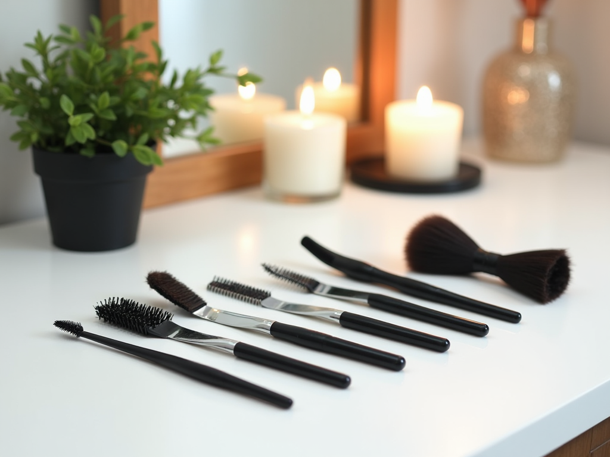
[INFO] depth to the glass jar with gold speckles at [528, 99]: 109.2 cm
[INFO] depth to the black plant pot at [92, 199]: 80.0 cm
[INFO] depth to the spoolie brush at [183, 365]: 64.0 cm
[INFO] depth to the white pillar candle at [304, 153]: 95.1 cm
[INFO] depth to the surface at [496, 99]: 111.3 cm
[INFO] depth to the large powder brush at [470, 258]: 78.0 cm
